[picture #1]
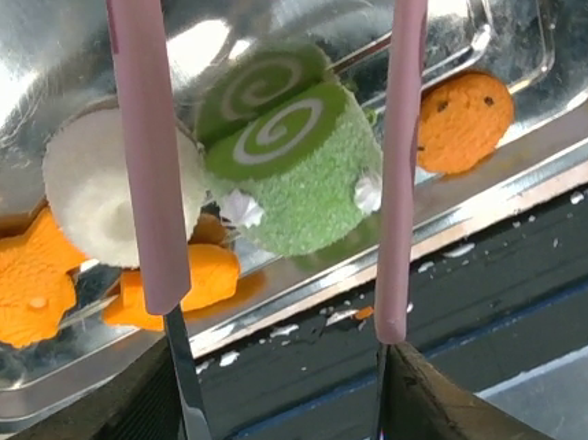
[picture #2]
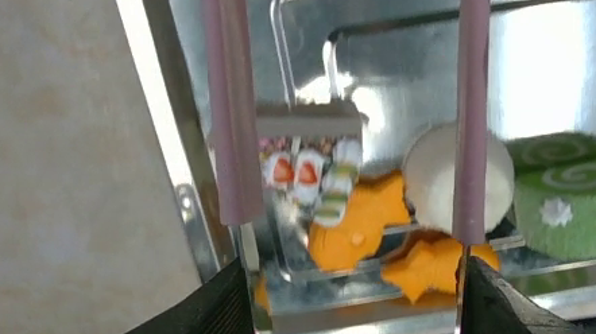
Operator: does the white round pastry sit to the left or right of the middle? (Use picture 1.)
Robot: left
